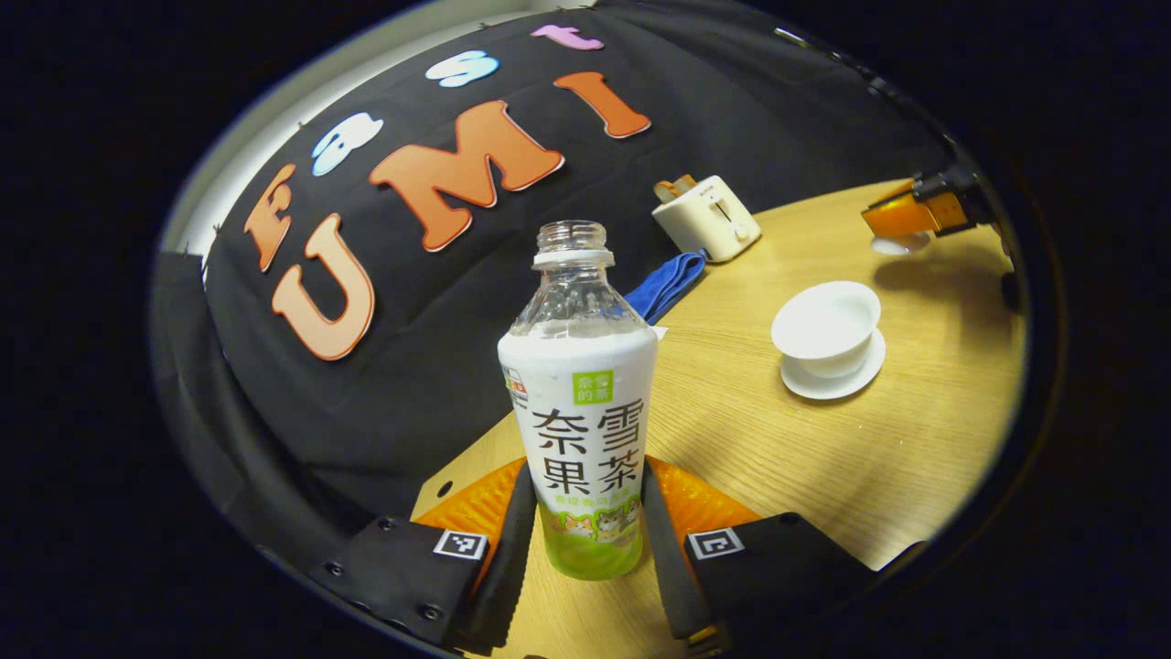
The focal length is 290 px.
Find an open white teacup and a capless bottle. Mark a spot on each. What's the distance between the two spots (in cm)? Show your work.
Open white teacup: pixel (825, 327), depth: about 16.3 cm
Capless bottle: pixel (582, 412), depth: about 9.3 cm
Difference in the image plane: about 18.2 cm
Depth difference = 16.3 - 9.3 = 7.0 cm
Straight-line distance = sqrt(difference in the image plane^2 + depth difference^2) = sqrt(18.2^2 + 7.0^2) = 19.5 cm
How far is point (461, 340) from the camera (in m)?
0.622
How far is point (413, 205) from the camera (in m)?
0.512
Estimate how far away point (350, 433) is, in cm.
55.3
